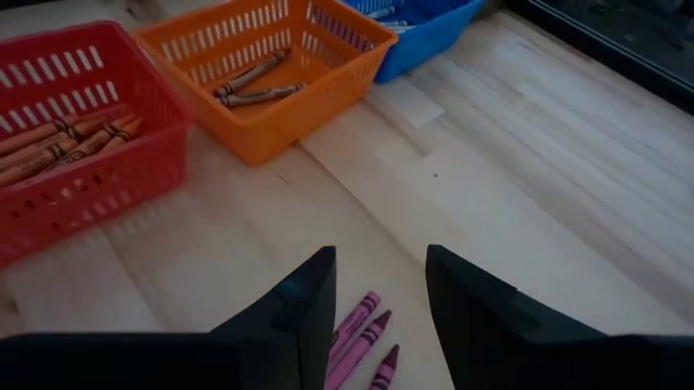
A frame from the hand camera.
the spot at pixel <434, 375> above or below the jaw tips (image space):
Below.
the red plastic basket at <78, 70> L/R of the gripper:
Left.
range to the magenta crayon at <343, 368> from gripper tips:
10 centimeters.
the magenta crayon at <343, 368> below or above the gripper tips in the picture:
Below.
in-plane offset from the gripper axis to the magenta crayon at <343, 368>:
Left 1 centimeter and down 9 centimeters.
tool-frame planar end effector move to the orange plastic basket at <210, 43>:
Left 12 centimeters and up 7 centimeters.
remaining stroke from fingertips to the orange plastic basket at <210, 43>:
19 centimeters.
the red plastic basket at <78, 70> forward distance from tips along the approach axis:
14 centimeters.
